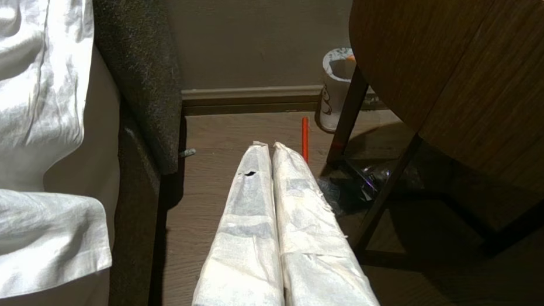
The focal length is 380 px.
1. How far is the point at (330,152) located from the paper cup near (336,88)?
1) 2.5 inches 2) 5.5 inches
2
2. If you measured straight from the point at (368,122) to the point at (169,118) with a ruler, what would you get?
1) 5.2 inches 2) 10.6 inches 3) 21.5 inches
3
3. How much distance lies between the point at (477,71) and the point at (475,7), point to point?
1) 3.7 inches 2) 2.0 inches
2
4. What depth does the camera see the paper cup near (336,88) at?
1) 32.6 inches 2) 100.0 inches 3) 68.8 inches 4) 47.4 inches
1
